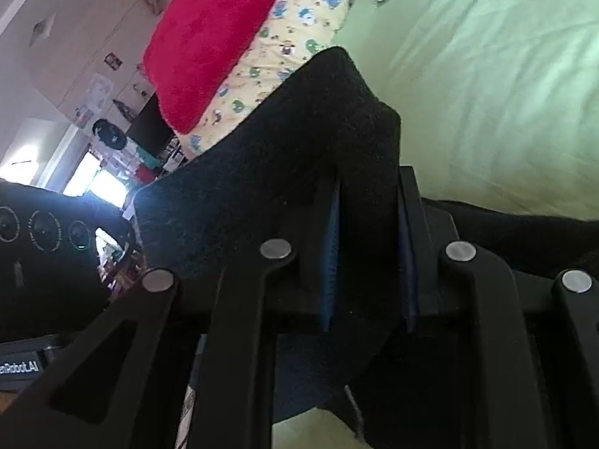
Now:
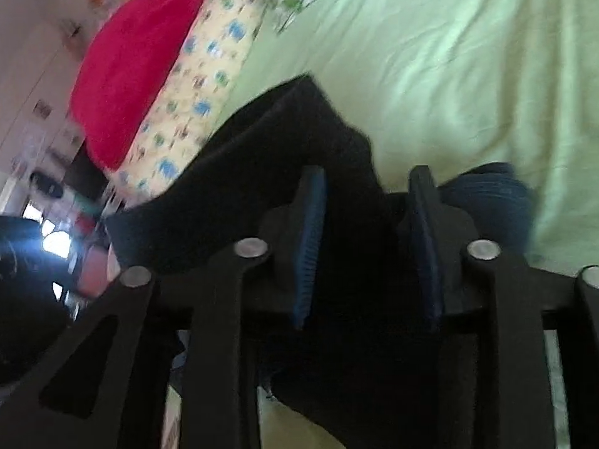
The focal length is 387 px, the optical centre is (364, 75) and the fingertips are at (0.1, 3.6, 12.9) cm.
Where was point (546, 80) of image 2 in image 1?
out of view
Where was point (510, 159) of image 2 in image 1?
out of view
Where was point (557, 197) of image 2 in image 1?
out of view
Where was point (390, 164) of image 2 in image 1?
[532, 176]
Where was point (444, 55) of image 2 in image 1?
[598, 57]
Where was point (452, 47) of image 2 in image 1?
out of view
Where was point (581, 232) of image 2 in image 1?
out of view
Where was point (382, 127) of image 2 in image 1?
[522, 131]
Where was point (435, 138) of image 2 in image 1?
[591, 154]
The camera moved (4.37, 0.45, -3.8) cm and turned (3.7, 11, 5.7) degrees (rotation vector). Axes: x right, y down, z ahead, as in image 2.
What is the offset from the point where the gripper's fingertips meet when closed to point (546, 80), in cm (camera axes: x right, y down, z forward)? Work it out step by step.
Match in image 1: out of view, so can't triangulate
Depth ≈ 16.9 cm
Right of the camera ≈ 8.7 cm
Down from the camera ≈ 0.2 cm
Offset = (right, down, depth) - fingertips = (8.7, 0.2, 16.9) - (0.1, 3.6, 12.9) = (8.6, -3.4, 4.0) cm
Between the fingers? no
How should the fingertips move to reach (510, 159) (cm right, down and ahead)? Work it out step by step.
Match in image 1: out of view, so can't triangulate
Depth ≈ 16.4 cm
Right of the camera ≈ 6.6 cm
Down from the camera ≈ 3.8 cm
Offset = (right, down, depth) - fingertips = (6.6, 3.8, 16.4) - (0.1, 3.6, 12.9) = (6.5, 0.2, 3.5) cm
Between the fingers? no
